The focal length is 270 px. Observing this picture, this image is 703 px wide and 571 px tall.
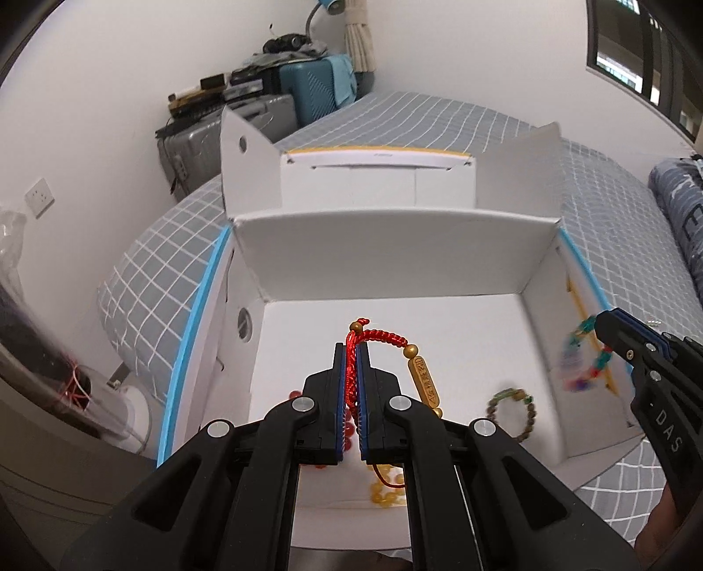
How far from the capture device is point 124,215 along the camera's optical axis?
0.635 meters

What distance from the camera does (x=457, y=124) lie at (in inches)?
30.73

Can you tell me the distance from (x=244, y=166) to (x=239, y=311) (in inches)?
6.09

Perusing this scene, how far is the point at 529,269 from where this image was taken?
26.8cm

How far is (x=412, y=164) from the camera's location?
41.7 centimetres

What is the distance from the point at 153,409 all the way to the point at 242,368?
886 mm

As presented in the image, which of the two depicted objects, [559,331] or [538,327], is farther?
[538,327]

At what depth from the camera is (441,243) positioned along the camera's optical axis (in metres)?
0.246

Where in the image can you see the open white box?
(396, 246)

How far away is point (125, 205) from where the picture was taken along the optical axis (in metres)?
0.626

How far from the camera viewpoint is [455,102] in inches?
34.87

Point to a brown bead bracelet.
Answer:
(512,413)

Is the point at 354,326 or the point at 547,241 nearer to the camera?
the point at 354,326

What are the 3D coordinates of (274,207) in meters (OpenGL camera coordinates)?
(-0.112, 0.122, -0.383)

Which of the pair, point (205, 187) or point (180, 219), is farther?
point (205, 187)

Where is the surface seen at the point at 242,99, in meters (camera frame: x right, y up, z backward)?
(-0.355, 0.630, -0.688)

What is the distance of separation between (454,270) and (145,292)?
16.75 inches

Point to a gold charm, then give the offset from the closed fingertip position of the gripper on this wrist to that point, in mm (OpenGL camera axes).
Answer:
[423,381], offset (37, -12, 5)

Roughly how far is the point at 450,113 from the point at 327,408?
1.107m

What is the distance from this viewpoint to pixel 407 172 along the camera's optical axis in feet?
1.379

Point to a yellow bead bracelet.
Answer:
(387, 494)
